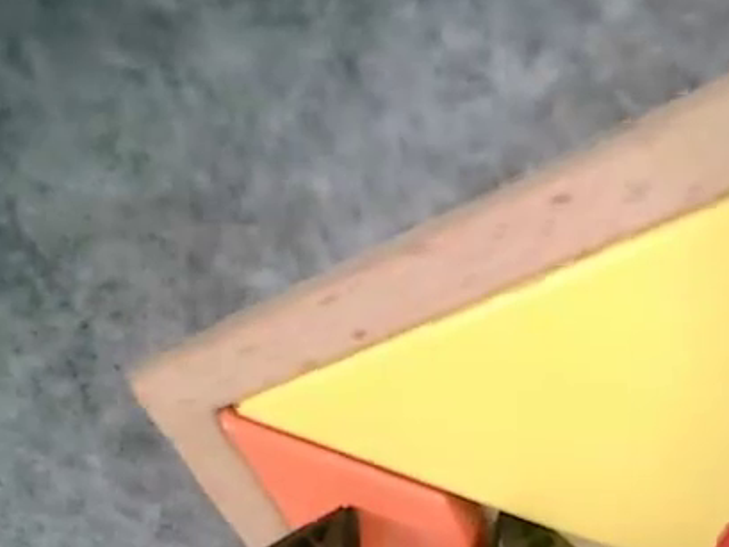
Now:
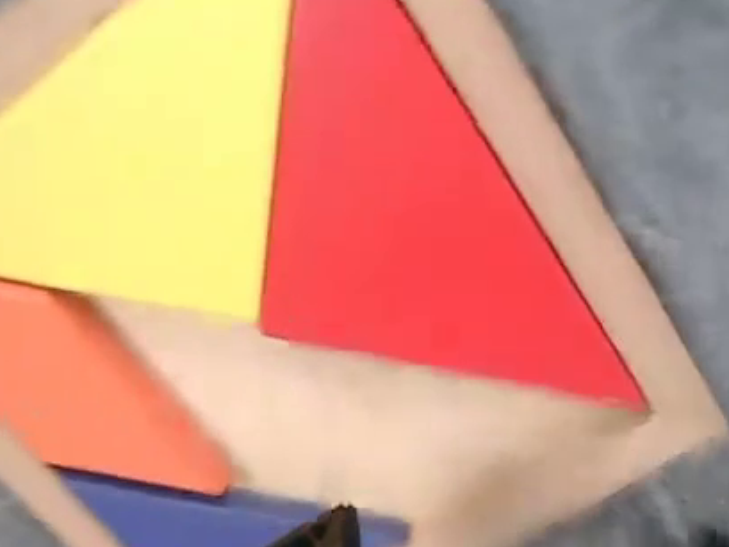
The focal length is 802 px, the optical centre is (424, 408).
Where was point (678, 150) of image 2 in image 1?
out of view
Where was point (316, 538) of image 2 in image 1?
on the gripper
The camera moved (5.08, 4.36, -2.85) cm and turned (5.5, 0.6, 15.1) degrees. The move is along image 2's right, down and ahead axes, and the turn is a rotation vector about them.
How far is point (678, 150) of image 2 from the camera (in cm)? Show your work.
Same point in image 1: out of view, so can't triangulate
Depth by eye ≈ 13.4 cm
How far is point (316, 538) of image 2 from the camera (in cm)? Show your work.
Same point in image 1: it moves with the camera, so can't triangulate
Depth by eye ≈ 11.7 cm
